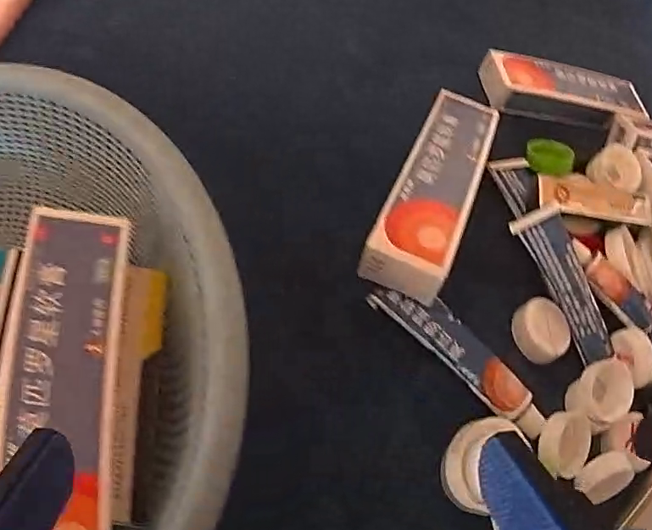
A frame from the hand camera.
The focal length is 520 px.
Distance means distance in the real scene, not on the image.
The Euclidean distance from the spot at column 460, row 255 to the spot at column 358, row 366 measures 0.082 meters.
The Euclidean distance from the spot at column 385, row 465 to the spot at column 348, row 104 measures 0.203 meters.
The Euclidean distance from the spot at column 597, row 491 to the spot at column 381, row 262 measures 0.148 meters.
In camera coordinates, the spot at column 385, row 465 has a depth of 0.210 meters.
As for the spot at column 348, row 104 and the spot at column 381, row 262, the farther away is the spot at column 348, row 104.
